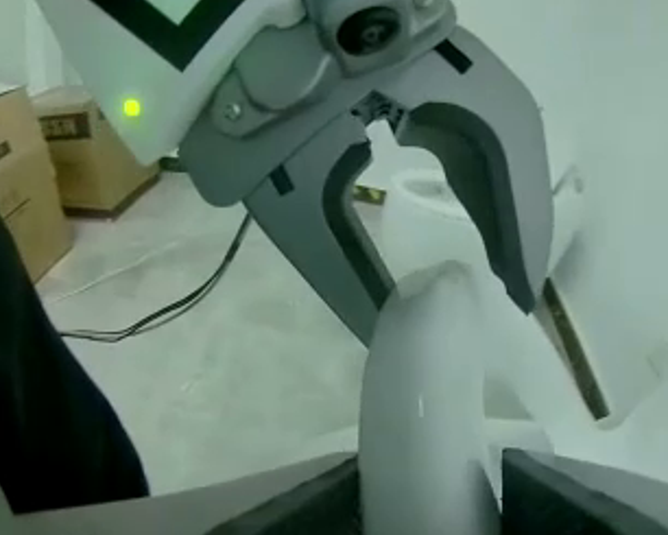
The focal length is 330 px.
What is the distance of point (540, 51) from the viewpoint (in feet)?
3.690

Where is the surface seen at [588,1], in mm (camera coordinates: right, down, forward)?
(956, -1193, 928)

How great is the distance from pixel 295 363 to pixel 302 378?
0.055 meters

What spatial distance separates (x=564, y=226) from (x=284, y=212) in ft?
3.323

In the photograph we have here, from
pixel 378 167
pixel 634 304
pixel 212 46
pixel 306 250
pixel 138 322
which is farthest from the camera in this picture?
pixel 378 167

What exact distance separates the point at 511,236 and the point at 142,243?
1.518 metres

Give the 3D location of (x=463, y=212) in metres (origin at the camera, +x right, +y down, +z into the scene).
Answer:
(0.352, -0.159, 0.870)

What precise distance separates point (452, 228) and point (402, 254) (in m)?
0.196

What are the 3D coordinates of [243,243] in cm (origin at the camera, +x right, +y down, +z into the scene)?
(-36.7, -9.7, 140.1)

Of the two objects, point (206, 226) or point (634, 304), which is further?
point (206, 226)

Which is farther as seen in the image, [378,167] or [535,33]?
[378,167]

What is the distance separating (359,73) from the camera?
0.099m

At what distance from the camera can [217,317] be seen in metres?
1.081

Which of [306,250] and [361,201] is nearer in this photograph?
[306,250]

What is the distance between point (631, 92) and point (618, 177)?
1.099ft

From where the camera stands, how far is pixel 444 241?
0.910m

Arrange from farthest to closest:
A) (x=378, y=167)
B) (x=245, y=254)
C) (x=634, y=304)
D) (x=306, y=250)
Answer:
(x=378, y=167)
(x=245, y=254)
(x=634, y=304)
(x=306, y=250)

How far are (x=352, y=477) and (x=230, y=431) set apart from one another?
0.819 m

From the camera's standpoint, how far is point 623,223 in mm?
778

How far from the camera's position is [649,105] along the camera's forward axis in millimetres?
689

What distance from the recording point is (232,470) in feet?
2.354

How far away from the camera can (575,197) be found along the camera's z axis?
0.795 m

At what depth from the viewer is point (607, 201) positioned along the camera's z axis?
2.861 feet
